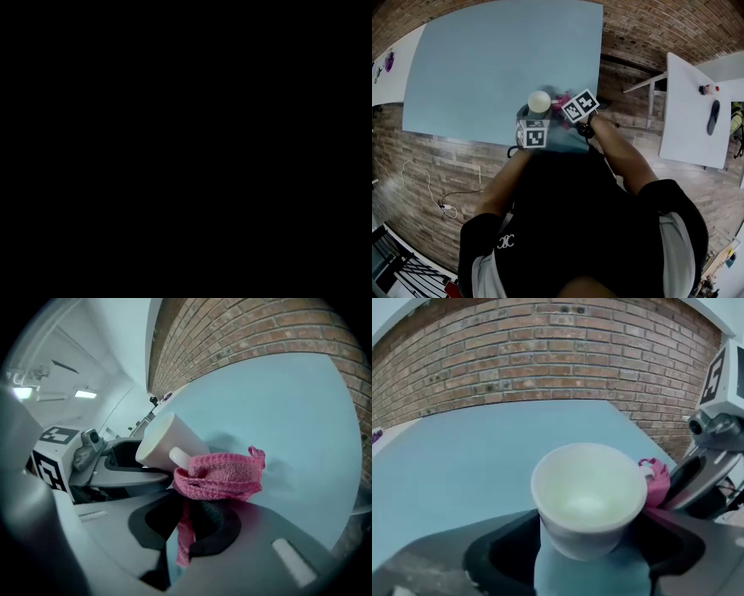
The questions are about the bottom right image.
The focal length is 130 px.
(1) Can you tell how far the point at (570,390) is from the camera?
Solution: 0.612 m
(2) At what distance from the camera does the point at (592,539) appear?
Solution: 0.073 m
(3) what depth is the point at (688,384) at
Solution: 0.516 m
